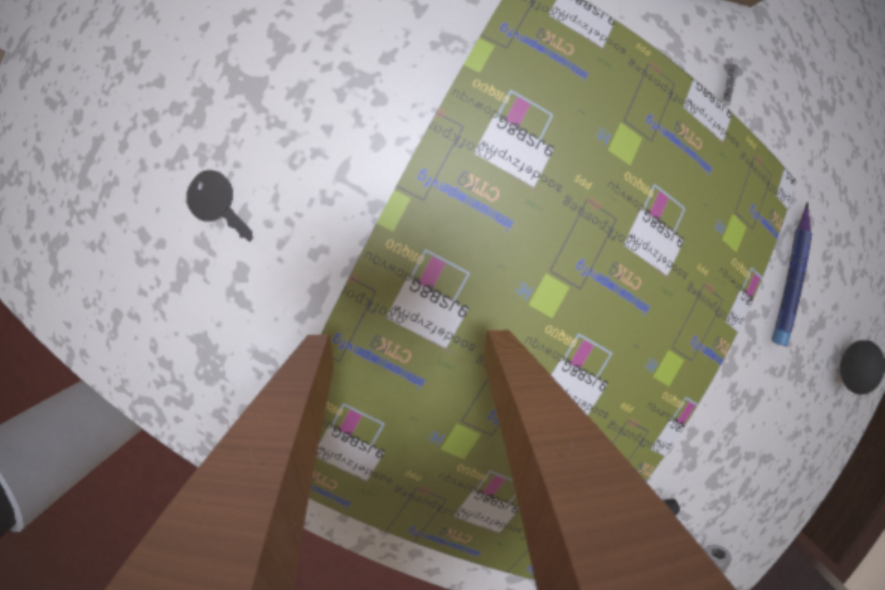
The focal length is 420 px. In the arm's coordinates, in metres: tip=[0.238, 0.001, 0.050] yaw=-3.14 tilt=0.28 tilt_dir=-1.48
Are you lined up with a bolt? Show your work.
Bolt: pixel (731, 70)
Spot straight below the gripper: (409, 330)
Gap right in the picture ≈ 0.176 m
Gap up in the picture ≈ 0.127 m
Picture right, in the arm's axes = (cos(yaw), sin(yaw)) = (cos(-3.14), sin(-3.14)) = (-1.000, -0.002)
Picture up, in the arm's axes = (-sin(yaw), cos(yaw)) = (0.002, -1.000)
Move = gap right · picture right + gap up · picture up = 0.176 · (-1.000, -0.002) + 0.127 · (0.002, -1.000) = (-0.176, -0.127) m
New position = tip + move = (0.238, 0.001) + (-0.176, -0.127) = (0.062, -0.126) m
Distance to move = √((-0.176)² + (-0.127)²) = 0.217 m
Lined up (within 0.02 m)? 0.217 ≥ 0.02, so no
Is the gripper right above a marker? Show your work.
Marker: pixel (794, 280)
Spot straight below the gripper: (409, 330)
Gap right in the picture ≈ 0.224 m
Gap up in the picture ≈ 0.014 m
Picture right, in the arm's axes = (cos(yaw), sin(yaw)) = (cos(-3.14), sin(-3.14)) = (-1.000, -0.002)
Picture up, in the arm's axes = (-sin(yaw), cos(yaw)) = (0.002, -1.000)
Move = gap right · picture right + gap up · picture up = 0.224 · (-1.000, -0.002) + 0.014 · (0.002, -1.000) = (-0.224, -0.014) m
New position = tip + move = (0.238, 0.001) + (-0.224, -0.014) = (0.014, -0.013) m
Distance to move = √((-0.224)² + (-0.014)²) = 0.224 m
Lined up (within 0.02 m)? 0.224 ≥ 0.02, so no
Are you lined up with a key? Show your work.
Key: pixel (214, 200)
Spot straight below the gripper: (409, 330)
Gap right in the picture ≈ -0.089 m
Gap up in the picture ≈ 0.054 m
Picture right, in the arm's axes = (cos(yaw), sin(yaw)) = (cos(-3.14), sin(-3.14)) = (-1.000, -0.002)
Picture up, in the arm's axes = (-sin(yaw), cos(yaw)) = (0.002, -1.000)
Move = gap right · picture right + gap up · picture up = -0.089 · (-1.000, -0.002) + 0.054 · (0.002, -1.000) = (0.089, -0.054) m
New position = tip + move = (0.238, 0.001) + (0.089, -0.054) = (0.327, -0.053) m
Distance to move = √(0.089² + (-0.054)²) = 0.104 m
Lined up (within 0.02 m)? 0.104 ≥ 0.02, so no
